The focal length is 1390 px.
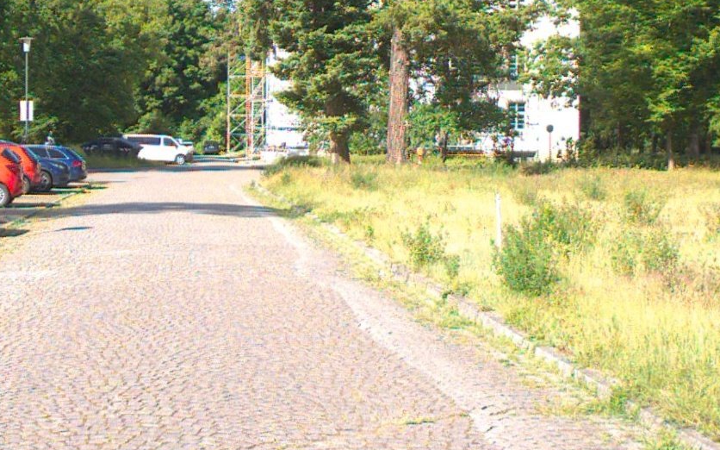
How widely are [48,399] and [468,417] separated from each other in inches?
98.3

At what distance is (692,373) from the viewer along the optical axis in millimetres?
8531

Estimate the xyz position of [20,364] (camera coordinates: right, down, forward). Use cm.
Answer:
(-238, 93, 967)

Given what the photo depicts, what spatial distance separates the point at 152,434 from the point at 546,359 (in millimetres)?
4088

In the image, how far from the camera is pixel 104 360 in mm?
9828

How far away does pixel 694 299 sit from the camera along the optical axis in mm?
12298

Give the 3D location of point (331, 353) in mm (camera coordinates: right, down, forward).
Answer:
(-216, 905, 10364)

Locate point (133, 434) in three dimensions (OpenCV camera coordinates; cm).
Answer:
(-119, 104, 727)

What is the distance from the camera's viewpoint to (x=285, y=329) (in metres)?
11.6

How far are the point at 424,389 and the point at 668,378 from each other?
1.51 meters

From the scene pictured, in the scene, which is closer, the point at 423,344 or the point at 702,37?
the point at 423,344

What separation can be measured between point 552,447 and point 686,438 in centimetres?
82

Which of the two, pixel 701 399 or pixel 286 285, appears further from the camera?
pixel 286 285

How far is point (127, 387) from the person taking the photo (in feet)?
28.5

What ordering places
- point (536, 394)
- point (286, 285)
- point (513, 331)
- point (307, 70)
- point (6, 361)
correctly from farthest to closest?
point (307, 70), point (286, 285), point (513, 331), point (6, 361), point (536, 394)

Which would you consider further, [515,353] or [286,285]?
[286,285]

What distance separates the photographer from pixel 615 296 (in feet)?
36.8

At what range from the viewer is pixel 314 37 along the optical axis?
55.0m

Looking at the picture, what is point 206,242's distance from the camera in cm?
2134

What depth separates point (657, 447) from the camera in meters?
7.61

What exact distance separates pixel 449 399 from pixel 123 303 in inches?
215

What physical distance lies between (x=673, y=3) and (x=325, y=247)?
41.4 metres

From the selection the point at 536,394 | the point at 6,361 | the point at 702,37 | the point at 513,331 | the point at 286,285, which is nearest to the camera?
the point at 536,394
